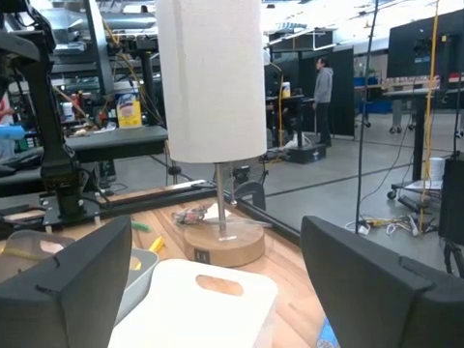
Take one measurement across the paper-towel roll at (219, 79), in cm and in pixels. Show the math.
Actual size ≈ 14.0 cm
Endpoints: (162, 82), (263, 77)
Size in pixels = √((263 − 162)² + (82 − 77)²) = 101 px
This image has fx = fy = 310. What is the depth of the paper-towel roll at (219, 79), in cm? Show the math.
Distance from the camera = focal length × actual size ÷ size in pixels = 310 × 14.0 ÷ 101 = 43.0 cm
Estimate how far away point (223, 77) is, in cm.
40.3
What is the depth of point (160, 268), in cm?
35.8
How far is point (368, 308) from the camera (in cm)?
7.3
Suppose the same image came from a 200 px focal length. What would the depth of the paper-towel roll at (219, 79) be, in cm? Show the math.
Distance from the camera = focal length × actual size ÷ size in pixels = 200 × 14.0 ÷ 101 = 27.7 cm
